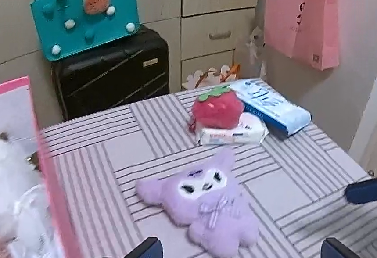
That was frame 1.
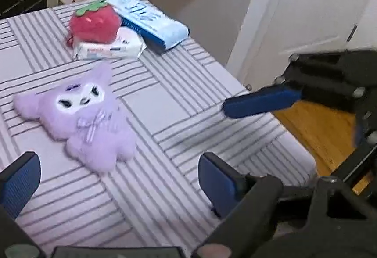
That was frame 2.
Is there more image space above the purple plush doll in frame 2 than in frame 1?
no
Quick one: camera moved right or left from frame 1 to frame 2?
right
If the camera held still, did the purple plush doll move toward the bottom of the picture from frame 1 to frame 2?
no
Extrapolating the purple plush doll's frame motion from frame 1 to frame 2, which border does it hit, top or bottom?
top
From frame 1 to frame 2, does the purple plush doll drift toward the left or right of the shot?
left
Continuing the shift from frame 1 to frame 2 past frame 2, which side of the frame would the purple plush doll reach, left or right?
left
